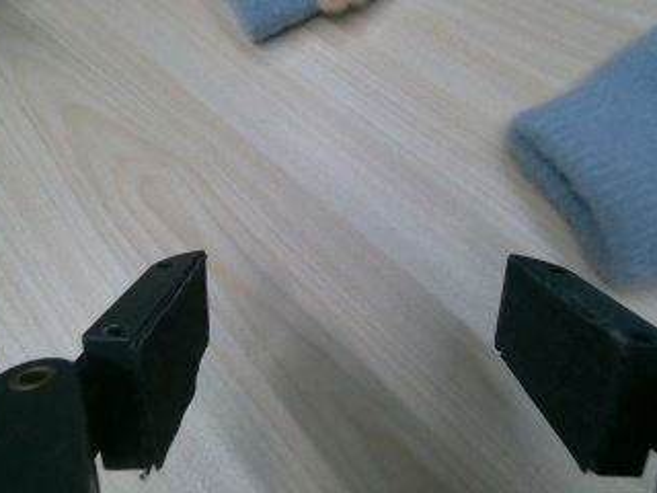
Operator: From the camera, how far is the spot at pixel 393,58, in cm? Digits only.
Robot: 15.8
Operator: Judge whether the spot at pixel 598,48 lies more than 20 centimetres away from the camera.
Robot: No.
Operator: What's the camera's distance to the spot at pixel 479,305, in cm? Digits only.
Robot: 12.3
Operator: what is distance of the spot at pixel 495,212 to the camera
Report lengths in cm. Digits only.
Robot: 13.2
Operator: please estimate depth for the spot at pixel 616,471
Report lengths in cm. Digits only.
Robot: 6.7
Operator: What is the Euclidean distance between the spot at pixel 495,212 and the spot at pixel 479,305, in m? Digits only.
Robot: 0.029
